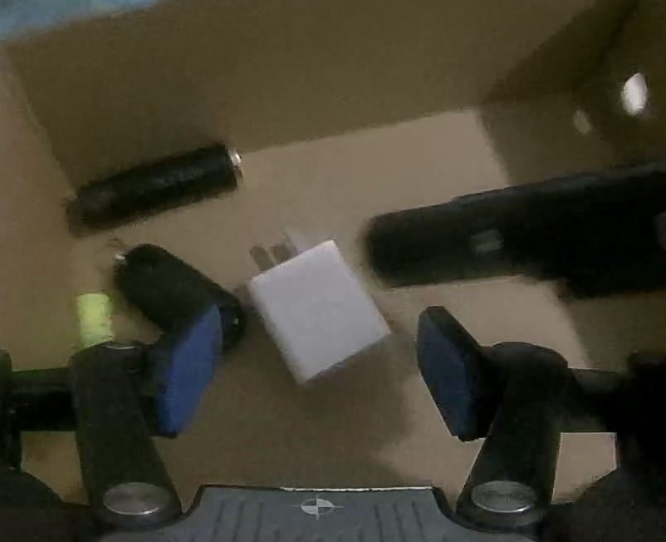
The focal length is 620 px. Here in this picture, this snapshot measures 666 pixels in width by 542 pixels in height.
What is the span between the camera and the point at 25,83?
21.6 centimetres

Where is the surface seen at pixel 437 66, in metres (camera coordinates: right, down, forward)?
(0.051, -0.098, 0.288)

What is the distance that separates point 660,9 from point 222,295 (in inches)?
9.85

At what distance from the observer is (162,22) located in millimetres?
215

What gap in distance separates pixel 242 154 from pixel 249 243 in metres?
0.049

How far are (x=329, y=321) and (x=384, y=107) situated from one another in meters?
0.119

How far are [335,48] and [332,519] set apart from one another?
226 millimetres

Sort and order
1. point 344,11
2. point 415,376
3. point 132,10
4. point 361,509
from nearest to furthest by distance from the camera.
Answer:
point 361,509, point 132,10, point 344,11, point 415,376

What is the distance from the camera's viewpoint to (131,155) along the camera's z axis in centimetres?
27.8

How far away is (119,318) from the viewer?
0.877 feet

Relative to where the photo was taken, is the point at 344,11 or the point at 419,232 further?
the point at 344,11

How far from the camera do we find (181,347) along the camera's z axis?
0.365 feet

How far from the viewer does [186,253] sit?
282 mm

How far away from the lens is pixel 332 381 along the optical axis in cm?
26.6

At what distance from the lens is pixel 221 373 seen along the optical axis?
26.3cm

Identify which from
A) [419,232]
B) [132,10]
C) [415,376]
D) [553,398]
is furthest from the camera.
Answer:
[415,376]

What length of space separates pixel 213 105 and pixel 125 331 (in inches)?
4.23

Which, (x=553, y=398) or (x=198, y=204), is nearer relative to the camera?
(x=553, y=398)

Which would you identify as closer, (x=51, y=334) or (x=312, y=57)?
(x=51, y=334)

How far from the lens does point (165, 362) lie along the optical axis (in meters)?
0.105

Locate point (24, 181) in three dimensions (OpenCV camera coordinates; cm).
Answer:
(-11.5, -3.0, 21.1)

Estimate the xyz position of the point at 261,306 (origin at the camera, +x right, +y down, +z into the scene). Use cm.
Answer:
(-2.9, 1.5, 25.2)

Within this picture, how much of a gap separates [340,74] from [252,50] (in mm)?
48
